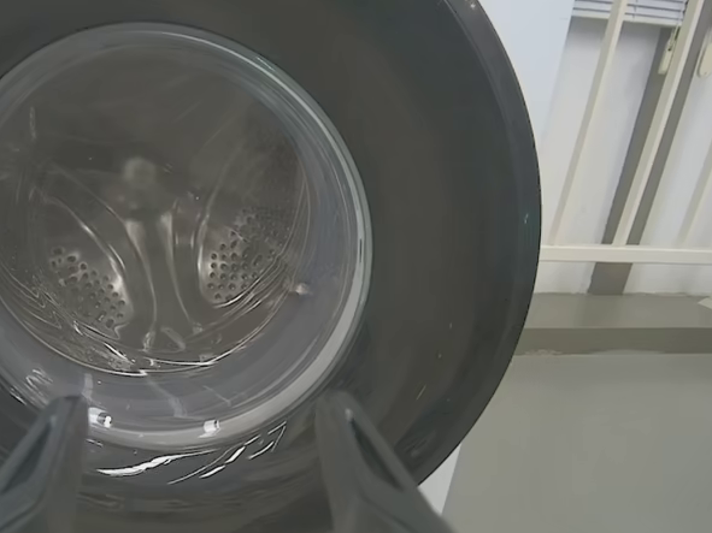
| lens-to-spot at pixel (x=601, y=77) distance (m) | 1.48 |
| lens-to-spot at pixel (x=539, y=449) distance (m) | 1.23 |
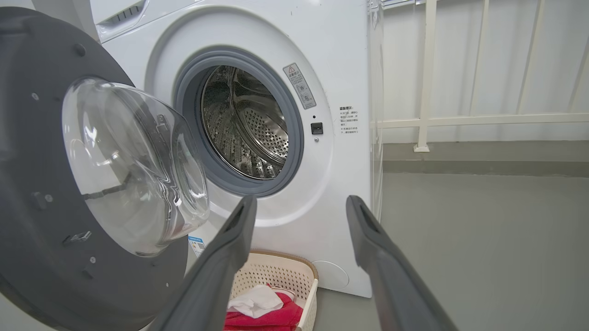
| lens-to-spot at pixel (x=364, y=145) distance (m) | 0.40 |
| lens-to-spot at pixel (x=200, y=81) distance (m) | 0.52 |
